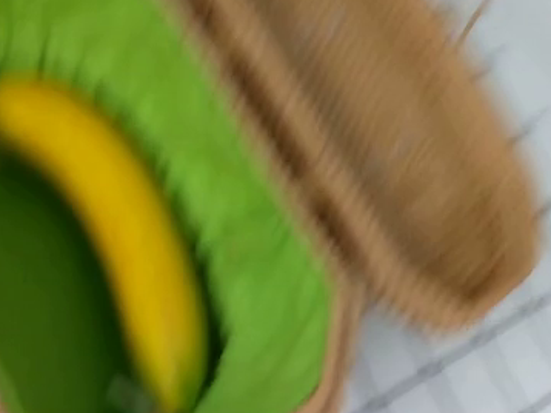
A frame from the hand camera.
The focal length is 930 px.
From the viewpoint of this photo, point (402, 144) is 55 cm away.
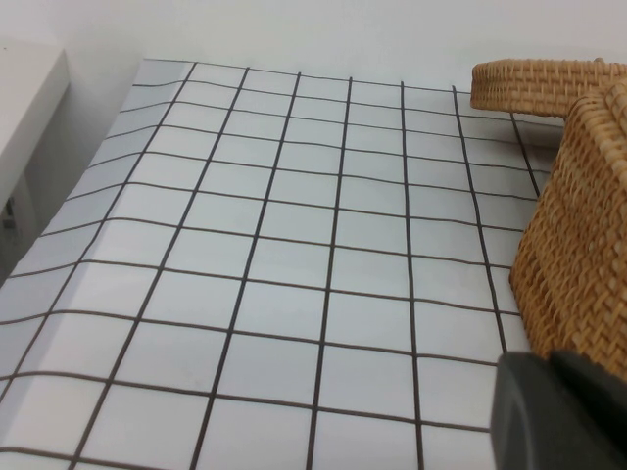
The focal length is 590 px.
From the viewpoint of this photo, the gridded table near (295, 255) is 43 cm away.
